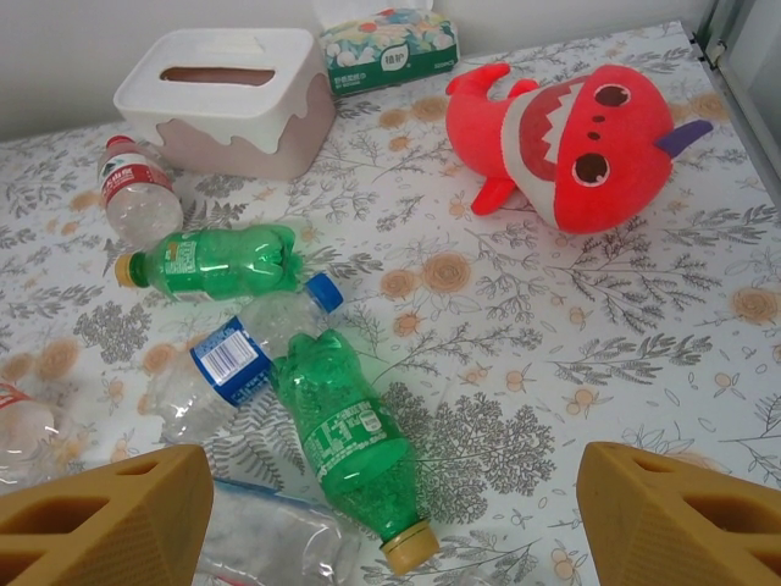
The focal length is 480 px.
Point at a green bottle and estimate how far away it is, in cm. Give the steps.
Location: (348, 427)
Edges: (315, 473), (398, 427)
Span in the image = √((398 − 315)² + (473 − 427)²) = 95 px
Actual span ≈ 5.7 cm
Distance from the camera = focal length × actual span ÷ span in the image = 480 × 5.7 ÷ 95 = 28.8 cm
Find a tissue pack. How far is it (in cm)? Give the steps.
Location: (388, 37)
Edges: (325, 63), (455, 32)
Span in the image = √((455 − 325)² + (63 − 32)²) = 134 px
Actual span ≈ 13.7 cm
Distance from the camera = focal length × actual span ÷ span in the image = 480 × 13.7 ÷ 134 = 49.1 cm
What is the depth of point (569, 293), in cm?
36.8
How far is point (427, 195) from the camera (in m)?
0.443
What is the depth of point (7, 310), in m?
0.476
